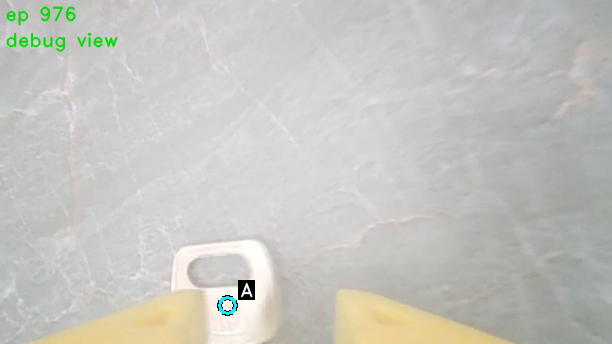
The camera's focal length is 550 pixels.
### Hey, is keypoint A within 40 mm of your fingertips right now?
Yes

